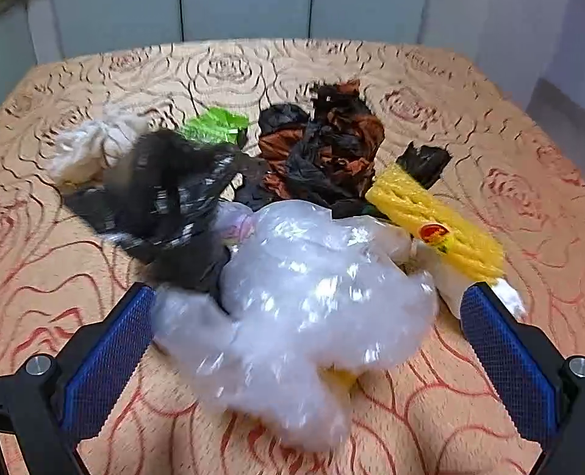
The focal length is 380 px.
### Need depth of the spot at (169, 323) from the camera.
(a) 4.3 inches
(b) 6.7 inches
a

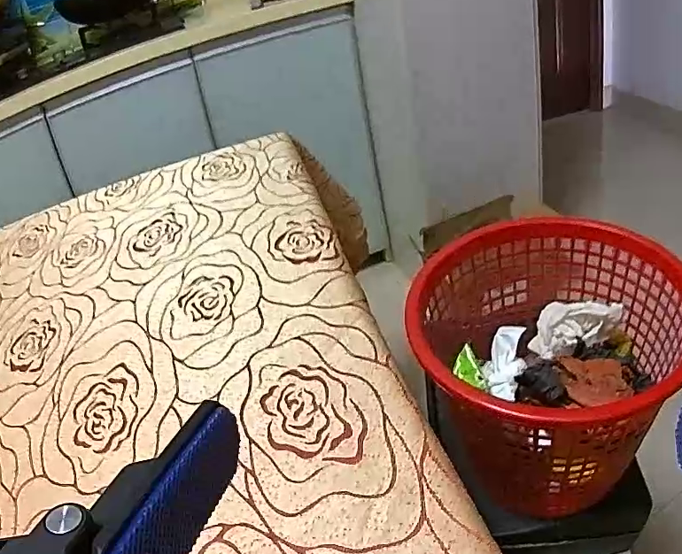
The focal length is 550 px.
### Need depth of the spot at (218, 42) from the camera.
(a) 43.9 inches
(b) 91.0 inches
a

